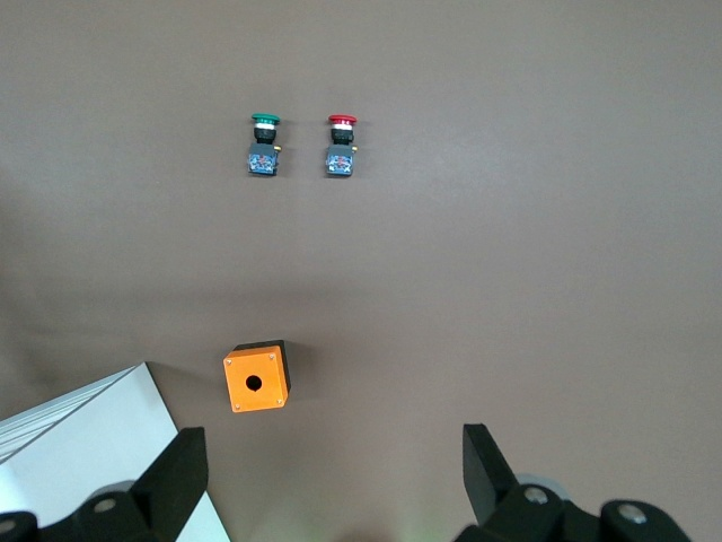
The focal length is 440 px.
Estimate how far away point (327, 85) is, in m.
0.599
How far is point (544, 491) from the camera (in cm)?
10.4
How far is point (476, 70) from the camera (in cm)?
59.6
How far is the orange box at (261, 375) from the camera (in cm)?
58.7
